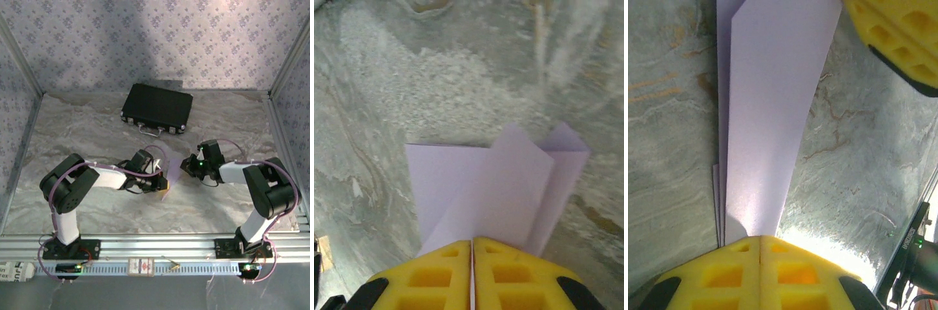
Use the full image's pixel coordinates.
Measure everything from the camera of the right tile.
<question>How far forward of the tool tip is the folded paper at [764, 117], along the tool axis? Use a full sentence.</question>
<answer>In the gripper's forward direction, the gap from the tips to the folded paper at [764, 117] measures 14 millimeters.</answer>
